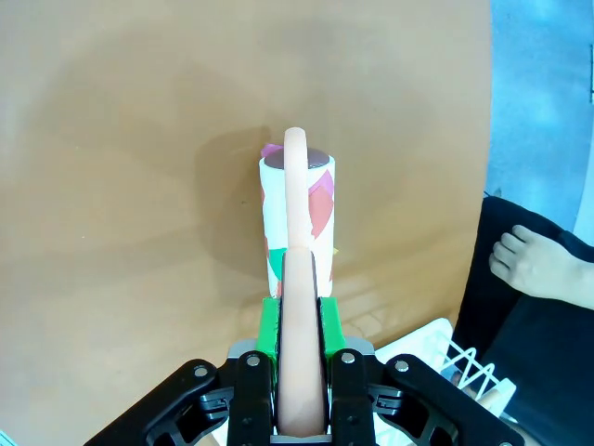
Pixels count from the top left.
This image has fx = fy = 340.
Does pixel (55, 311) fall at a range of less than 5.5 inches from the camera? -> no
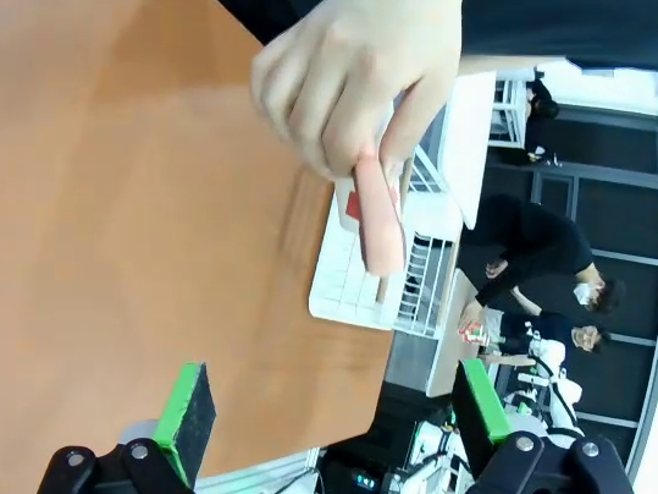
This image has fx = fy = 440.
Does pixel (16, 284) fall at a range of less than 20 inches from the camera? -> yes
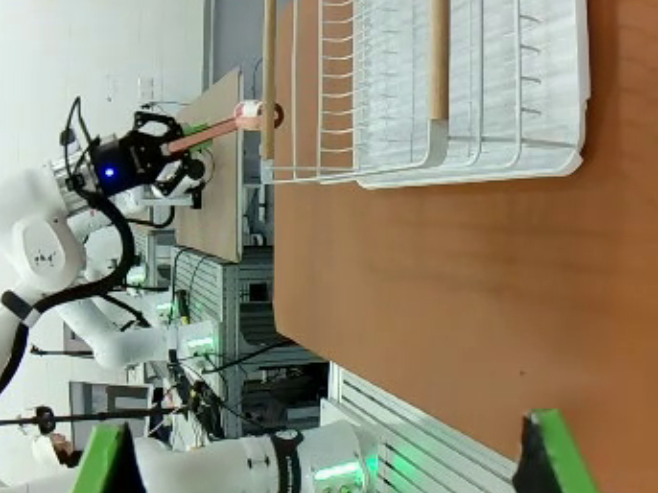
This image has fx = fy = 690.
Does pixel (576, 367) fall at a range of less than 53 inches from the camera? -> yes
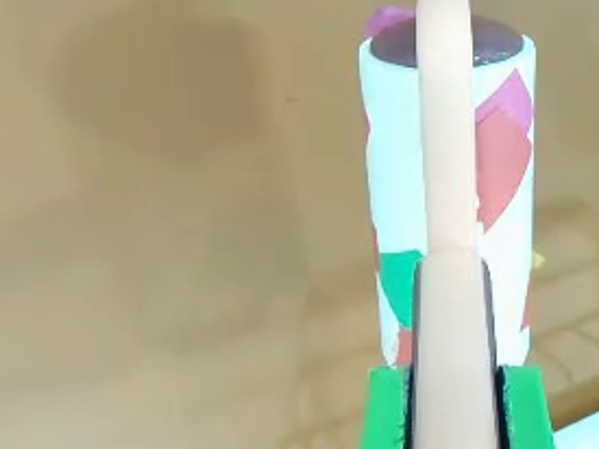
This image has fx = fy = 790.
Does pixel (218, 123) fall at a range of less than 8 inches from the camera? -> no
